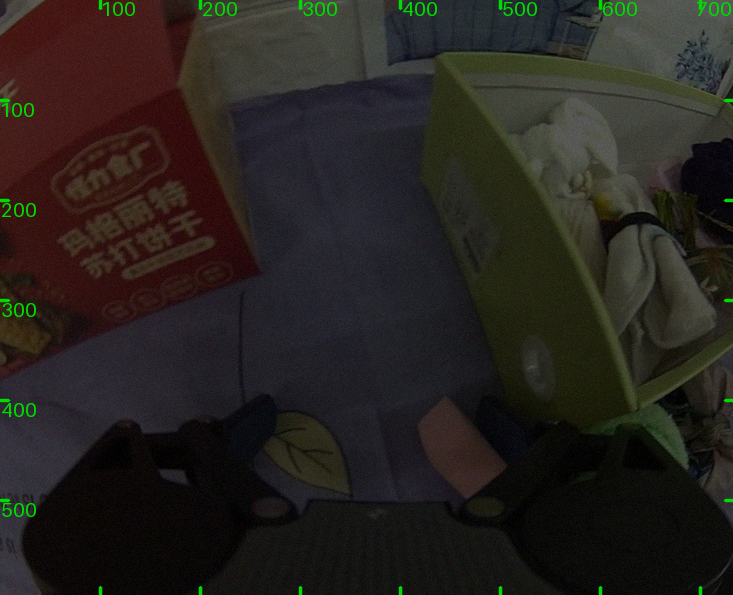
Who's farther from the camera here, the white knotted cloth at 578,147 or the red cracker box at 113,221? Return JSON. {"value": "white knotted cloth"}
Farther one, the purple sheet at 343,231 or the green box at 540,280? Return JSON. {"value": "purple sheet"}
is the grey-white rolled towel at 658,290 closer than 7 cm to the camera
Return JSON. {"value": false}
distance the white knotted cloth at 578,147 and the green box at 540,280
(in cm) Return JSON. {"value_cm": 11}
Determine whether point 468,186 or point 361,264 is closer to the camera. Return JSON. {"value": "point 468,186"}
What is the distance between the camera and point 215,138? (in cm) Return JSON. {"value_cm": 13}
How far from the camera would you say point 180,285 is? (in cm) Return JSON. {"value_cm": 17}
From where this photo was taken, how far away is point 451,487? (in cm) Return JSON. {"value_cm": 14}
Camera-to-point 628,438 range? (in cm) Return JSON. {"value_cm": 7}
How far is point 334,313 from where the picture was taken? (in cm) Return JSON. {"value_cm": 17}
